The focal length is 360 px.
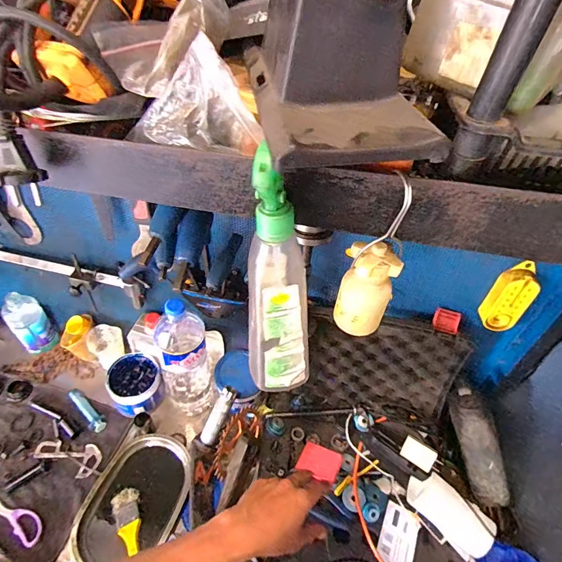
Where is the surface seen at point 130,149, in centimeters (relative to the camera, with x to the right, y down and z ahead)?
(-11.2, -9.7, 25.8)

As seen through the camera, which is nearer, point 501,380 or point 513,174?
point 513,174

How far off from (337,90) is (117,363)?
2.282 ft

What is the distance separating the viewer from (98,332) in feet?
2.556

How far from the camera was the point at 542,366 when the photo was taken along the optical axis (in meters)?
0.615

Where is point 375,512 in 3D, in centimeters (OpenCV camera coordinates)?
(14.6, 36.3, 60.1)

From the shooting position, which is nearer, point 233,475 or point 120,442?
point 233,475

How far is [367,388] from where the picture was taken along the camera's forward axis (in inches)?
28.96

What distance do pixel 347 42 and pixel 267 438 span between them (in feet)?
2.140

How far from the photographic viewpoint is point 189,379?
2.537 ft

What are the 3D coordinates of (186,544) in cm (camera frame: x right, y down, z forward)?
(-11.2, 30.9, 43.4)

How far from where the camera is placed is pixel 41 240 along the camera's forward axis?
664 mm

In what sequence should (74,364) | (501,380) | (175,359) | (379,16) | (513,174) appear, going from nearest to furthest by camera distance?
1. (379,16)
2. (513,174)
3. (175,359)
4. (501,380)
5. (74,364)

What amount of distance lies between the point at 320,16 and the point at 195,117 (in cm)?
10.1

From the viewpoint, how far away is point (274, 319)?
0.974 feet

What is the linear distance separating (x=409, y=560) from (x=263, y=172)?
0.629 metres

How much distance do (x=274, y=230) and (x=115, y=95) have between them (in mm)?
153

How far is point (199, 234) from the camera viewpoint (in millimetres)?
424

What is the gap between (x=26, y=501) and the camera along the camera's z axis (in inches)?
23.94

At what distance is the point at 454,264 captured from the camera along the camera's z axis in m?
0.596

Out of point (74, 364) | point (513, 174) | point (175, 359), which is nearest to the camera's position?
point (513, 174)

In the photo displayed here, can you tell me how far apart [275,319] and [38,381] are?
751 millimetres
